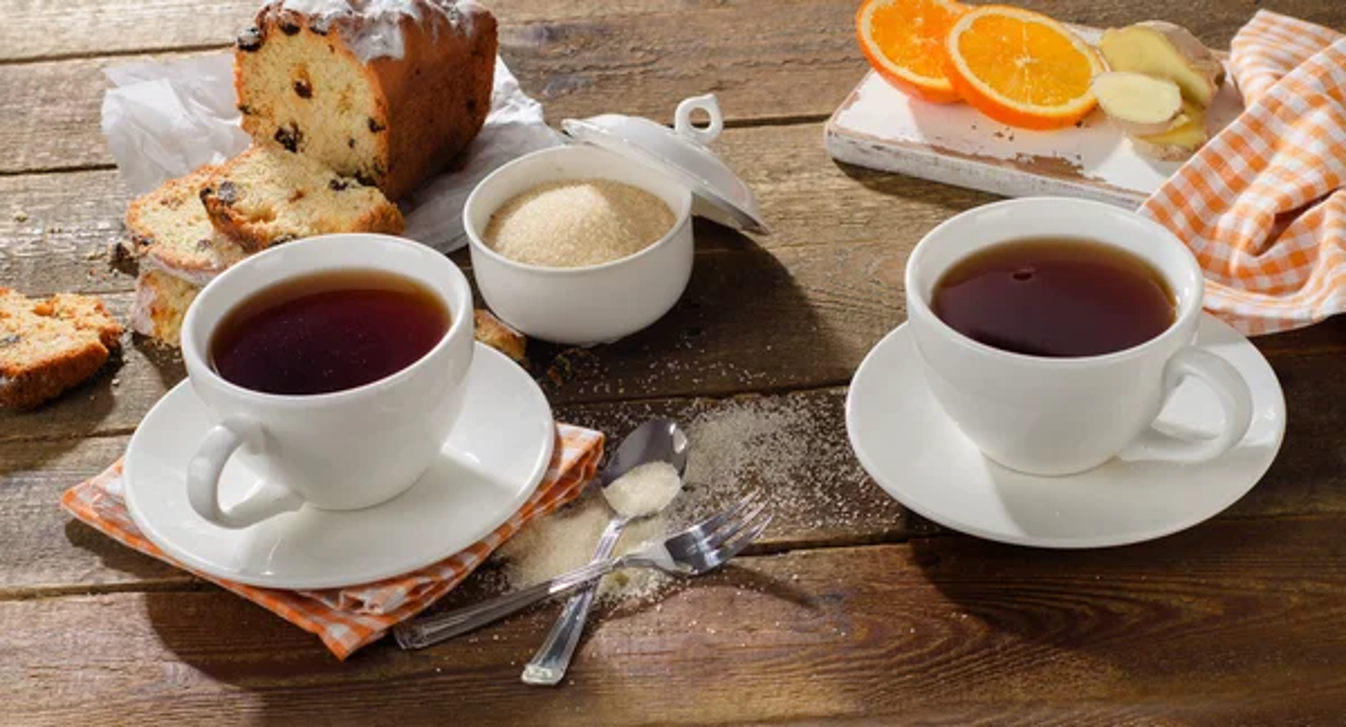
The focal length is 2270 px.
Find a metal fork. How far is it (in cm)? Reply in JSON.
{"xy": [653, 555], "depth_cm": 77.3}
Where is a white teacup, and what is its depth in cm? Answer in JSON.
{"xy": [1068, 387], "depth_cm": 73.3}
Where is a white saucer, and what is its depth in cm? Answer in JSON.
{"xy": [1053, 503], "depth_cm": 76.2}
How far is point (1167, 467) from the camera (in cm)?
76.9
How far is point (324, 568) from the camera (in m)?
0.755
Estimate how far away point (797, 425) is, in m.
0.844
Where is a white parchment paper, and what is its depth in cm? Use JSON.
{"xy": [211, 133], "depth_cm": 106.0}
